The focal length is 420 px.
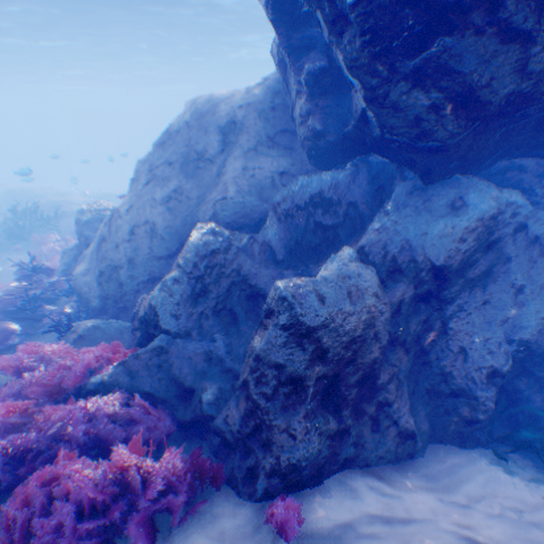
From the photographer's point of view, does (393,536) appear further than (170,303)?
No

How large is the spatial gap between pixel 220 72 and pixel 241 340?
54216 mm

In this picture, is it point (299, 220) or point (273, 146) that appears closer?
point (299, 220)

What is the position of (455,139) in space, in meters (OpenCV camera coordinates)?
(2.32, -1.64, 5.34)

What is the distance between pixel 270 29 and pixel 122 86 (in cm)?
3801

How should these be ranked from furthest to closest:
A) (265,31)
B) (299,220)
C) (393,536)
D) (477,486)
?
(265,31) > (299,220) > (477,486) > (393,536)

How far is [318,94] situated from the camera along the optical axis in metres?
6.80

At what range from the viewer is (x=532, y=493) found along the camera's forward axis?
4.80 meters

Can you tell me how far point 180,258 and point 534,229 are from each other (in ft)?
17.0

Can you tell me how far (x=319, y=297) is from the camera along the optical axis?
4615 millimetres

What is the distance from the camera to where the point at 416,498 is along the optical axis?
4.47m

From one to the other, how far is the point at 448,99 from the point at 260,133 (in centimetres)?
387

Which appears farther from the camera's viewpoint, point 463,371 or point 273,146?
point 273,146

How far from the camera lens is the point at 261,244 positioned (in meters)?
6.51

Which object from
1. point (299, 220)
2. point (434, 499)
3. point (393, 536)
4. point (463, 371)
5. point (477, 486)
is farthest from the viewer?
point (299, 220)

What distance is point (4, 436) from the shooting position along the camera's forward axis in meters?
4.94

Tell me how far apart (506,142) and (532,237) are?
4.74 ft

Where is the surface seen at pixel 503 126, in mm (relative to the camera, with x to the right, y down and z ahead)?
(3008, -1863, 5458)

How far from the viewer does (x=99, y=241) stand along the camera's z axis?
10229mm

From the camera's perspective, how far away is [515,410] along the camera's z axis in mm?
6371

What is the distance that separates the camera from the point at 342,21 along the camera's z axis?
17.1 ft

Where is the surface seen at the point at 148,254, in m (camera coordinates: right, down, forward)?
(-2.34, -0.28, 8.51)

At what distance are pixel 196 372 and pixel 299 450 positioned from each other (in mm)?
1958
